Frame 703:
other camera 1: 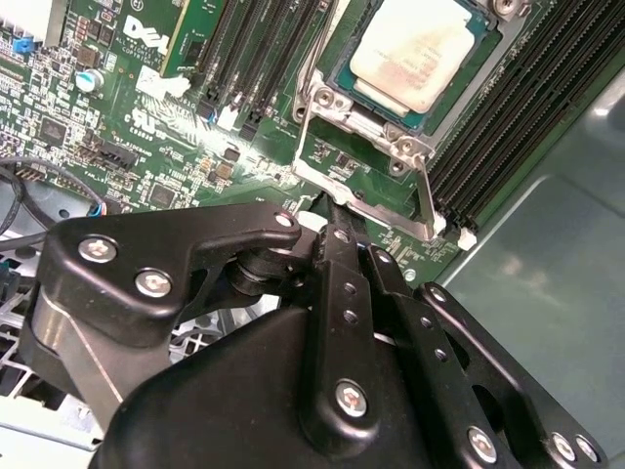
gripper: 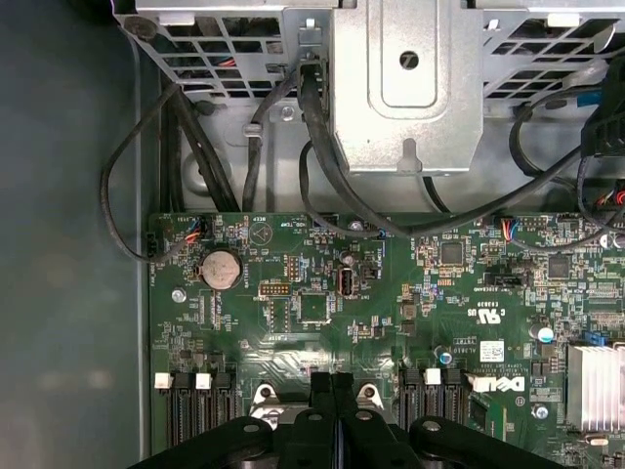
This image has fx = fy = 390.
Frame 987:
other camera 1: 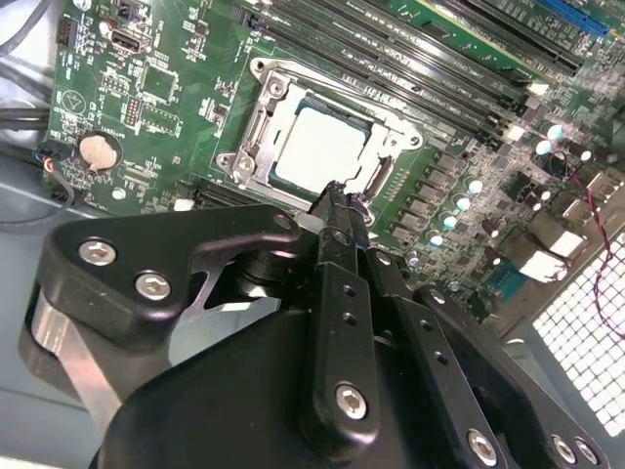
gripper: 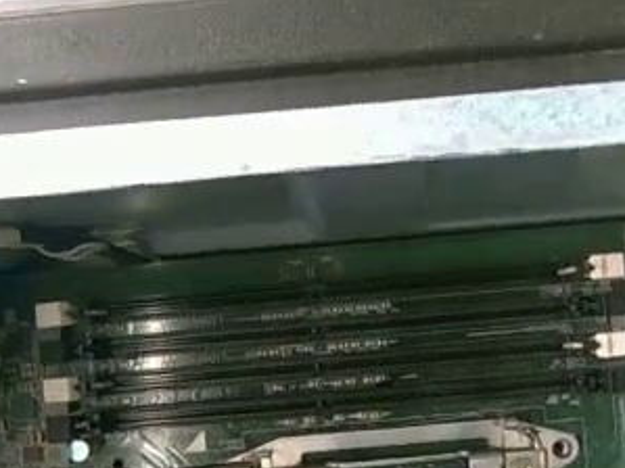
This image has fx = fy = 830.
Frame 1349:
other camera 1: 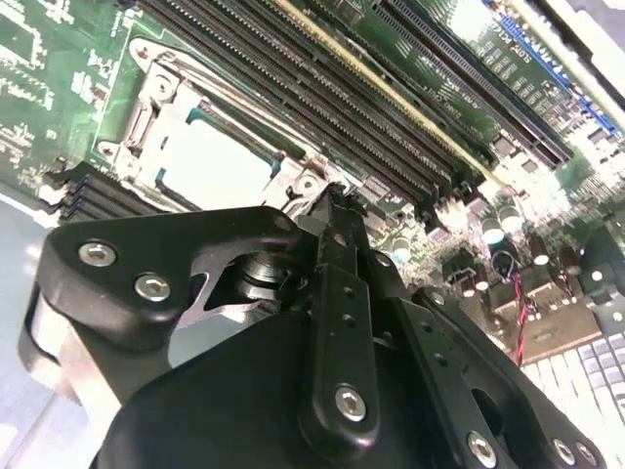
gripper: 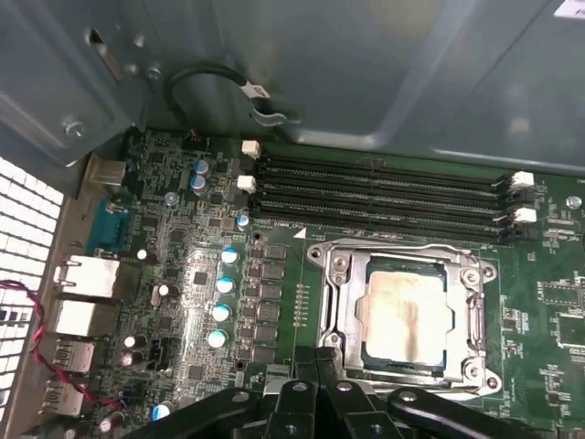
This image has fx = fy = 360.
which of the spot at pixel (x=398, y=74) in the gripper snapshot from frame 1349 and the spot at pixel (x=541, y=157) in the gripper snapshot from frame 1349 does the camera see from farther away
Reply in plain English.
The spot at pixel (x=541, y=157) in the gripper snapshot from frame 1349 lies farther out.
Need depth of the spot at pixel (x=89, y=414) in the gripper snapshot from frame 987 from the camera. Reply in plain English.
That's 227 mm.
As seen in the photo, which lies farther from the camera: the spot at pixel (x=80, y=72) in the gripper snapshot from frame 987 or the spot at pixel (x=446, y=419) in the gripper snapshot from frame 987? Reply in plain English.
It's the spot at pixel (x=446, y=419) in the gripper snapshot from frame 987.
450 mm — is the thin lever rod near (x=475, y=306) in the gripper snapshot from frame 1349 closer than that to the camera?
yes
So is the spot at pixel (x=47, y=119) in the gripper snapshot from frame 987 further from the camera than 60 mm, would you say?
yes
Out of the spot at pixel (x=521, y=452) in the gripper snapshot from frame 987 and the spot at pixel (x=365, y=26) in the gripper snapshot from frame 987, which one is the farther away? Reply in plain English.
I'd go with the spot at pixel (x=521, y=452) in the gripper snapshot from frame 987.
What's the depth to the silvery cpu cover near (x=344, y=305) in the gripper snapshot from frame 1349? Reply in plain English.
Its depth is about 182 mm.
